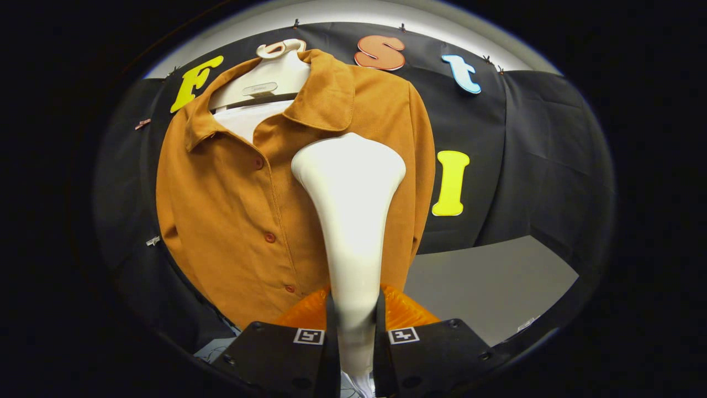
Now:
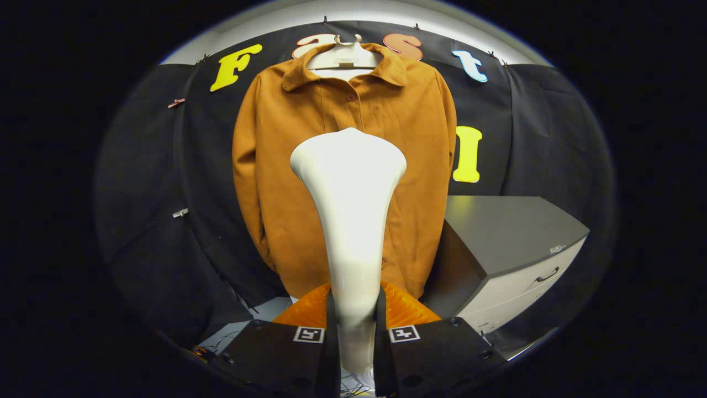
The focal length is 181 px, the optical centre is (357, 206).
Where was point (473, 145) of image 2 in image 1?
[458, 173]
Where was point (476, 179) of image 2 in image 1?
[458, 212]
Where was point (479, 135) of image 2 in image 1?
[466, 159]
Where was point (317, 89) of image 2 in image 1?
[216, 150]
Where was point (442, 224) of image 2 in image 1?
hidden
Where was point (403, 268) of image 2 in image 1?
hidden
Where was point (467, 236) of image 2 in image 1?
hidden
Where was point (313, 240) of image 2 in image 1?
[255, 318]
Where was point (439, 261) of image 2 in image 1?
hidden
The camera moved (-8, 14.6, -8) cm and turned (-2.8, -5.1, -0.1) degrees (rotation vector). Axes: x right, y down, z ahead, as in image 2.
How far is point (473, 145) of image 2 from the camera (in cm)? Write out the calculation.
Same point in image 1: (458, 173)
Lens distortion: too large to triangulate
Depth by eye ≈ 70.7 cm
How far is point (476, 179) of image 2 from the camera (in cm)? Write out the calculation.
Same point in image 1: (458, 212)
Lens distortion: too large to triangulate
Depth by eye ≈ 78.0 cm
